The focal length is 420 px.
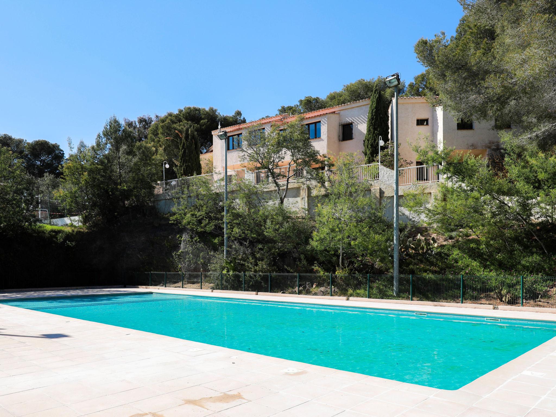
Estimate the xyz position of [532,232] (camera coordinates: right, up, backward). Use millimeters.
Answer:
(10639, -993, -17453)

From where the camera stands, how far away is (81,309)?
1880 cm

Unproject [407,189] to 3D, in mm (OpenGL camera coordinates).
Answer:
(7112, 1037, -22953)

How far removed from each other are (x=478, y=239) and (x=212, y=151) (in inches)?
1409

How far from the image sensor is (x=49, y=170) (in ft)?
219

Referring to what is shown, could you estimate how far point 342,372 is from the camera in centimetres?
670

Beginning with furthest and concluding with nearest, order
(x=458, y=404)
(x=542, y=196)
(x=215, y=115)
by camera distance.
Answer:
(x=215, y=115), (x=542, y=196), (x=458, y=404)

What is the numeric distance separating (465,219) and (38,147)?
68.4 m

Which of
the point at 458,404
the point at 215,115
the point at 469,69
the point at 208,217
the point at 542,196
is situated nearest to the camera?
the point at 458,404

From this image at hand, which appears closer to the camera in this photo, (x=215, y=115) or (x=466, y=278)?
(x=466, y=278)

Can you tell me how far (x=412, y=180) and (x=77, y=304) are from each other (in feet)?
61.4

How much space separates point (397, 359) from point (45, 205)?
4780 centimetres

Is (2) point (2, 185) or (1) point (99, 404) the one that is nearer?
(1) point (99, 404)

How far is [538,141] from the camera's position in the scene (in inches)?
727

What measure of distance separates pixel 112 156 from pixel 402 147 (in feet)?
76.4

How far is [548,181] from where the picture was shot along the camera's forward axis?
1650 centimetres

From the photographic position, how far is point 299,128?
26.8 meters

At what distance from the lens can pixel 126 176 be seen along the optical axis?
34.7 metres

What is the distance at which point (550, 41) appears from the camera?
1583 cm

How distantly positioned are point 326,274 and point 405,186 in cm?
692

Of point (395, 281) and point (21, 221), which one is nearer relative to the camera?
point (395, 281)

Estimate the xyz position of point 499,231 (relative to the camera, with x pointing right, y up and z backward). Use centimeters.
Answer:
(915, -95, -1725)

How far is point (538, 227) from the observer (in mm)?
17969
